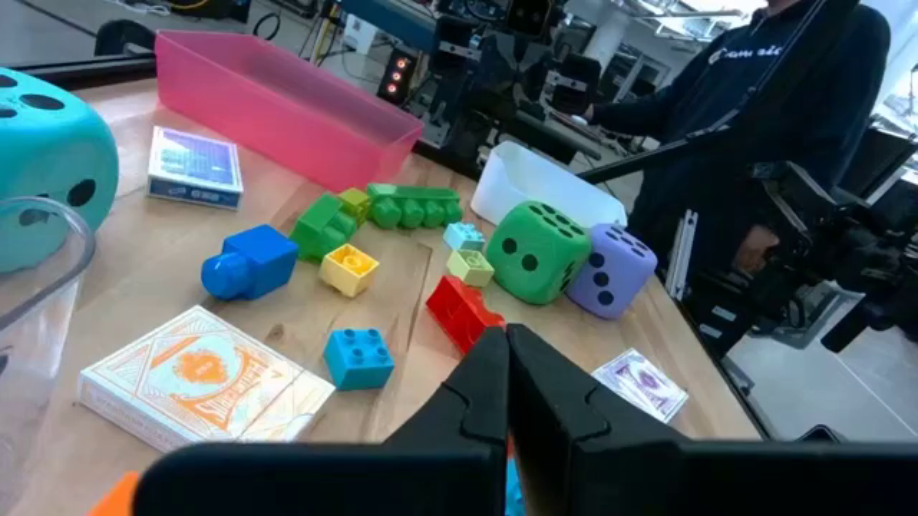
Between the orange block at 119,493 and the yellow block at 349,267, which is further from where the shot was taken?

the yellow block

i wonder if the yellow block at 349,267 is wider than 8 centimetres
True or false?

false

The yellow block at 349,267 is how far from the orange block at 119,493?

22.7 centimetres

